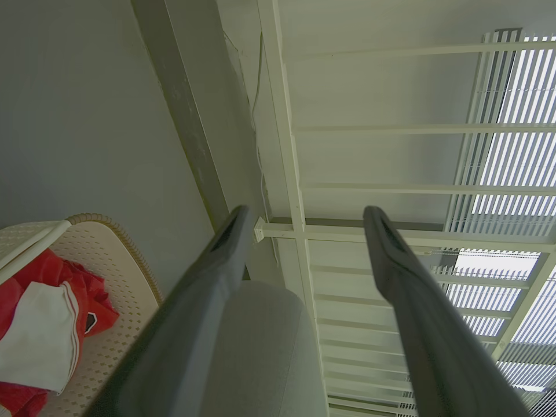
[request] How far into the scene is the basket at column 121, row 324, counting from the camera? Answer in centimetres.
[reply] Roughly 50.5 centimetres from the viewpoint.
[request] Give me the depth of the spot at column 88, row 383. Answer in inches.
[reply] The depth is 17.2 inches.
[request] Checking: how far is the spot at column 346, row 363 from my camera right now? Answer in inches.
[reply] I'd say 59.2 inches.
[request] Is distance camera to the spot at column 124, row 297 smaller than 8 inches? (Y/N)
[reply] N
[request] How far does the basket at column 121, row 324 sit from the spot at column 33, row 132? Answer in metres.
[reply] approx 0.332 metres
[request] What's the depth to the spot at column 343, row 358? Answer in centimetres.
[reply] Roughly 148.2 centimetres.
